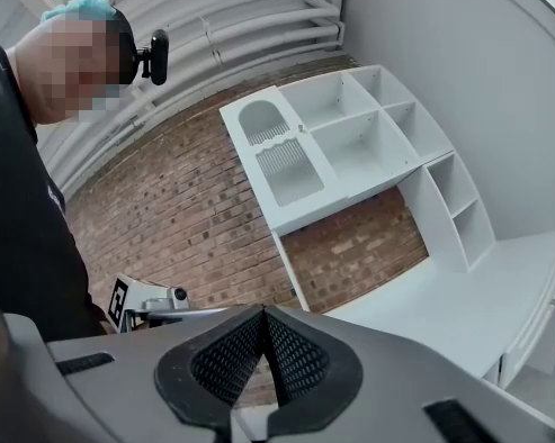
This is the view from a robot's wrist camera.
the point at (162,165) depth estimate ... 1053mm
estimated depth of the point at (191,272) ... 893mm
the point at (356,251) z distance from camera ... 853mm
